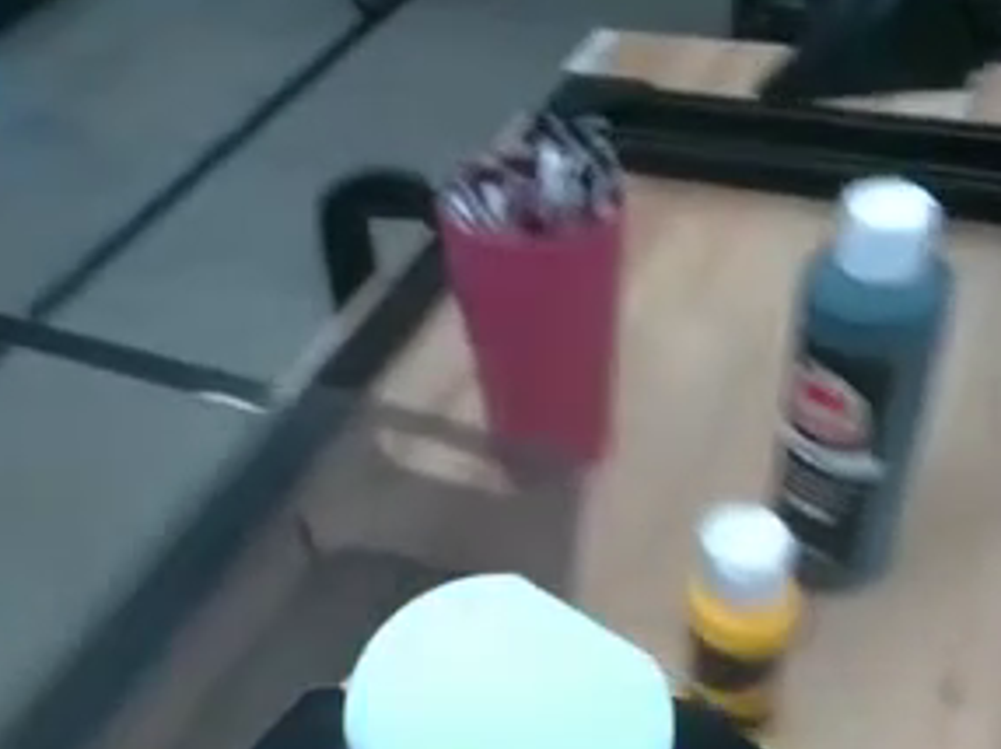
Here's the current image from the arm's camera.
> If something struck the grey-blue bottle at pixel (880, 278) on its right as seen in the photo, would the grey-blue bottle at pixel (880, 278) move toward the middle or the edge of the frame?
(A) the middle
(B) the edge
A
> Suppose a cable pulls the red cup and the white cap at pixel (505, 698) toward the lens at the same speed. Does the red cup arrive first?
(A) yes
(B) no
B
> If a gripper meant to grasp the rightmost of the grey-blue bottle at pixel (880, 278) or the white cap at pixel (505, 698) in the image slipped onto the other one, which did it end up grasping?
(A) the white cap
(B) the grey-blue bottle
A
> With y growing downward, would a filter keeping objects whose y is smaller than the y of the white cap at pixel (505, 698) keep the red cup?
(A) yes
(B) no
A
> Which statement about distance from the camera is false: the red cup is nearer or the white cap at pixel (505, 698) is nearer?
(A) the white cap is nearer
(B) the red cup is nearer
B
